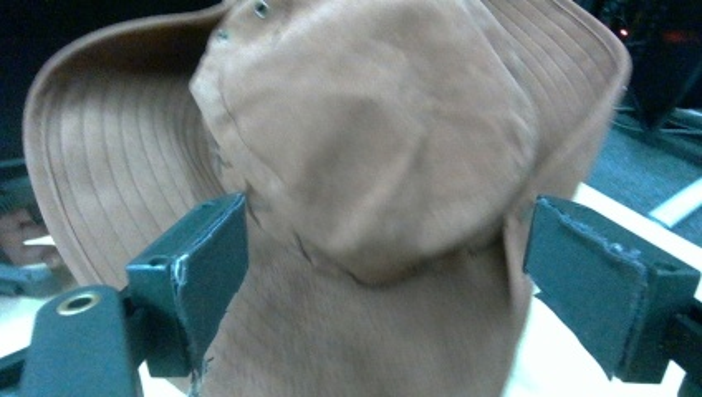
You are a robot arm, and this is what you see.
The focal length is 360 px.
**checking depth order, pixel (191, 320) or pixel (658, 42) nearer the camera? Reply in plain English.**
Pixel (191, 320) is in front.

**Are the camera and the hat @ (373, 149) less than 8 centimeters apart? (Y/N)**
N

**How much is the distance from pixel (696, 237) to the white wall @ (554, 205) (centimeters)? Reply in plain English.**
This photo doesn't show any white wall.

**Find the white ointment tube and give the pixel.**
I don't see any white ointment tube in this image.

